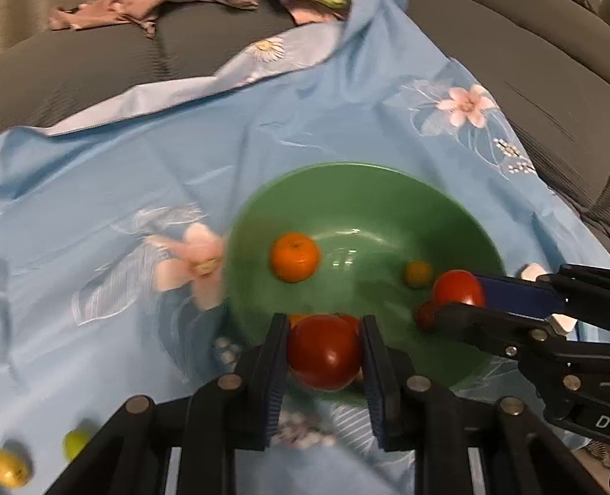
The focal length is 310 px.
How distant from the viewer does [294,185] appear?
9.93 inches

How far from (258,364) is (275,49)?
51.5 centimetres

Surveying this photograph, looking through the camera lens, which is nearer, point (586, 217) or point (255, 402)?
point (255, 402)

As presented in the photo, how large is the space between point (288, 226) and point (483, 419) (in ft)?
0.74

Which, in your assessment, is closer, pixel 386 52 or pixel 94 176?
pixel 94 176

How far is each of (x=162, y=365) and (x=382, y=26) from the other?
69.6 centimetres

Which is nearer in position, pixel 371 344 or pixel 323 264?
pixel 371 344

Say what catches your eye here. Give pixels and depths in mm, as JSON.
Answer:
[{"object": "grey sofa", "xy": [530, 68], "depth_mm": 485}, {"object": "small yellow fruit", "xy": [417, 274], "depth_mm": 268}, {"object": "blue floral cloth", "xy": [75, 199], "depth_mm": 306}, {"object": "green bowl", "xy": [368, 199], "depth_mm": 285}, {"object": "red tomato", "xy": [325, 356], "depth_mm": 100}]

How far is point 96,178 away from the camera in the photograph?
1.095 ft

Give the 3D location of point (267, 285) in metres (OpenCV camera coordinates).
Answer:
(-0.031, 0.031, 0.256)

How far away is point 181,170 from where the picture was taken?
1.125 feet

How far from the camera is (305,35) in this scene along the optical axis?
463 millimetres

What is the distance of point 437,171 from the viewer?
0.39 meters

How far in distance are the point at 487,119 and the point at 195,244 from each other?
540 mm

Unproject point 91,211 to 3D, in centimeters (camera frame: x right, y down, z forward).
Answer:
(-24.8, -4.1, 29.7)

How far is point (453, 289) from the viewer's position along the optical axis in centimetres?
13.0

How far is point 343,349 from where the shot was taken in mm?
102

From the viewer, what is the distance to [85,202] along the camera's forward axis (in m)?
0.30
